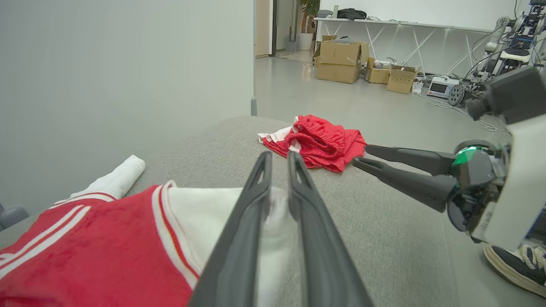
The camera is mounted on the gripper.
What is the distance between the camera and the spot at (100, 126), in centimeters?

~51.0 cm.

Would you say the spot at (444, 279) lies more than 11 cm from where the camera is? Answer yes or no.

Yes.

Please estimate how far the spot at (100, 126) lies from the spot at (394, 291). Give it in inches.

~26.4 in.

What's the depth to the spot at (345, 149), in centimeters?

~38.5 cm.

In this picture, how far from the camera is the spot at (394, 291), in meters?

~0.202 m.

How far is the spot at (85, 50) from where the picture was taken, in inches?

~17.4 in.

